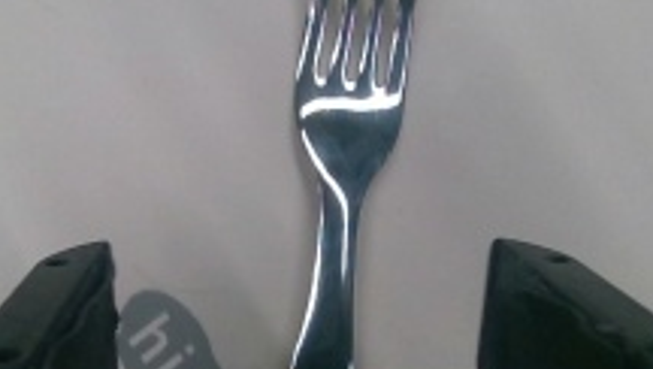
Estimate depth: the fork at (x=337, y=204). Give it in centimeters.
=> The camera is 14.7 centimeters from the fork at (x=337, y=204).
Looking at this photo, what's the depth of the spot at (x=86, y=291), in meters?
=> 0.085 meters, roughly.
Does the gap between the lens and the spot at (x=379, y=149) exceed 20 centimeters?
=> no
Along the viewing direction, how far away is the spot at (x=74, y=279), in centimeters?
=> Maybe 8.3 centimeters.
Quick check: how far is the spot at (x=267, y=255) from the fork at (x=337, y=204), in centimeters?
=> Roughly 1.9 centimeters in a straight line.
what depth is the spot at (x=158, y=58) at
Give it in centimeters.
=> I'd say 14.9 centimeters.
